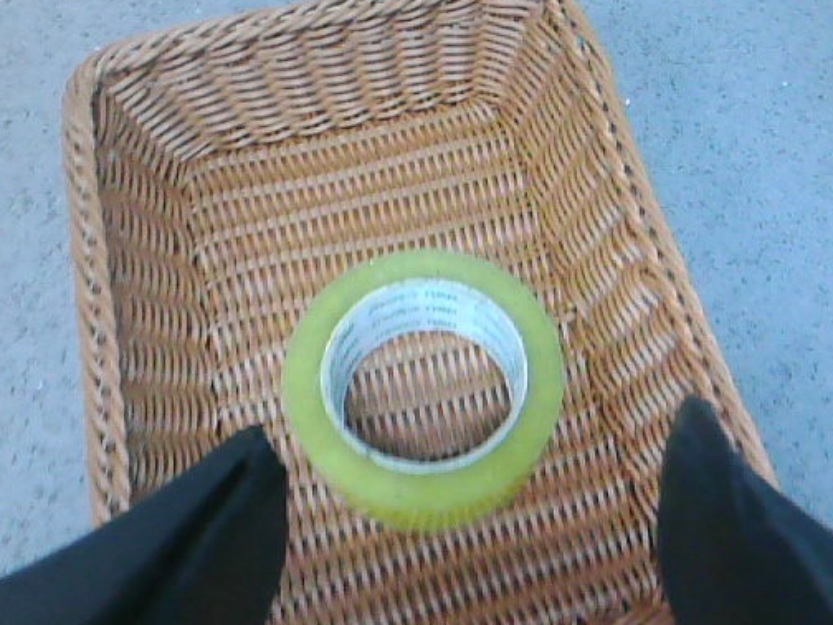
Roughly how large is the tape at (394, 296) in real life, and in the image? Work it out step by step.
Real size ≈ 11.2 cm
Edge pixels: (353, 507), (490, 263)
Apparent size = √((490 − 353)² + (507 − 263)²) = 280 px
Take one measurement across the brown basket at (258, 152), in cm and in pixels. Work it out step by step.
Real size ≈ 24.0 cm
Edge pixels: (88, 437), (708, 327)
Apparent size = √((708 − 88)² + (437 − 327)²) = 630 px
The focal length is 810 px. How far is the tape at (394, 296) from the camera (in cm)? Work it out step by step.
Distance from the camera = focal length × real size ÷ apparent size = 810 × 11.2 ÷ 280 = 32.4 cm
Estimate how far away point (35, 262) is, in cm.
40.3
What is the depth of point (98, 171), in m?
0.352
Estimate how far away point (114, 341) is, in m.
0.317
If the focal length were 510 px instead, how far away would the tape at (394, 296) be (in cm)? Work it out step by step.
Distance from the camera = focal length × real size ÷ apparent size = 510 × 11.2 ÷ 280 = 20.4 cm
